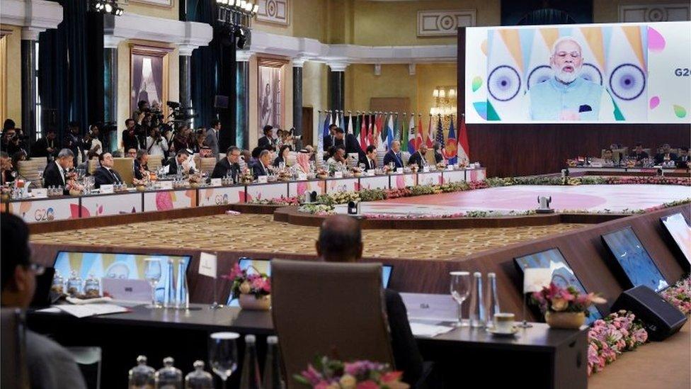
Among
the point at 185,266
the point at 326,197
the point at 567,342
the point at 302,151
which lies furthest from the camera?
the point at 302,151

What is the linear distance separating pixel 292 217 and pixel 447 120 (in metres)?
30.7

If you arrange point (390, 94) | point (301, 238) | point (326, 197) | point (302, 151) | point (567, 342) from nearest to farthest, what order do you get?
point (567, 342) < point (301, 238) < point (326, 197) < point (302, 151) < point (390, 94)

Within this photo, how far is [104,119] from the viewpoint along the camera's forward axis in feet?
102

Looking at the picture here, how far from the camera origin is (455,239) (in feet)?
44.7

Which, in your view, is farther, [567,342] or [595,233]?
[595,233]

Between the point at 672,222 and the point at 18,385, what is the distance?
13790mm

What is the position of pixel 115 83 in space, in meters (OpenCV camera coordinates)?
(-3.26, -1.58, 31.75)

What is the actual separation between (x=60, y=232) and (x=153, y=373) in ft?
25.6

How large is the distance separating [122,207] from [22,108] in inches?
406

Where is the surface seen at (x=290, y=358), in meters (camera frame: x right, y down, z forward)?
(-0.17, 0.51, 6.95)

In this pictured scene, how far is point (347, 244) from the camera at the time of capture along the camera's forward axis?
6.89 meters

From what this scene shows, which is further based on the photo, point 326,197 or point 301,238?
point 326,197

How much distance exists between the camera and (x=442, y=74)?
159ft

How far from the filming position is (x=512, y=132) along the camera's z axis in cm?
4237

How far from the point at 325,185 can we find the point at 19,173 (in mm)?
4677

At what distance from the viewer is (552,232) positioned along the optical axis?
14.9 metres

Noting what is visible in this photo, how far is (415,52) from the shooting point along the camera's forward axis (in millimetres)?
46131

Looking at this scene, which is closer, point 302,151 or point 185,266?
point 185,266

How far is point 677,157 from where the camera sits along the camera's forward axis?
1469 inches

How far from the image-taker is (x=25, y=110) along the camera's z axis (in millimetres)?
28547

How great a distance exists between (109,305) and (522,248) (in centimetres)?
331

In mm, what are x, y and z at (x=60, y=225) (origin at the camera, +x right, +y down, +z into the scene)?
(-1732, 189, 13583)
